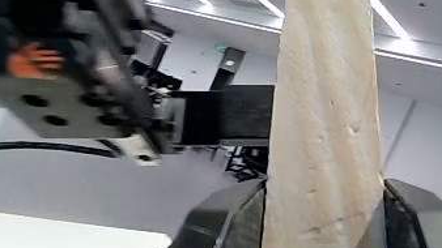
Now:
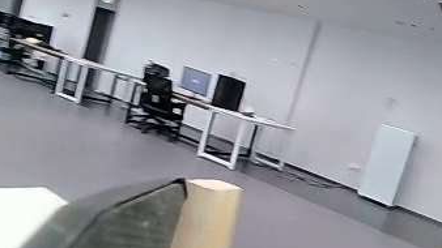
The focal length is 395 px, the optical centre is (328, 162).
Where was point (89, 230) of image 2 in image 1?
on the gripper
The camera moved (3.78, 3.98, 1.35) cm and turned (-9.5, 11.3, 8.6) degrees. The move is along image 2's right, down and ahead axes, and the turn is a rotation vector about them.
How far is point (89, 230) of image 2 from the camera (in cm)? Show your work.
In image 1: it moves with the camera, so can't triangulate
Estimated depth ≈ 5.7 cm
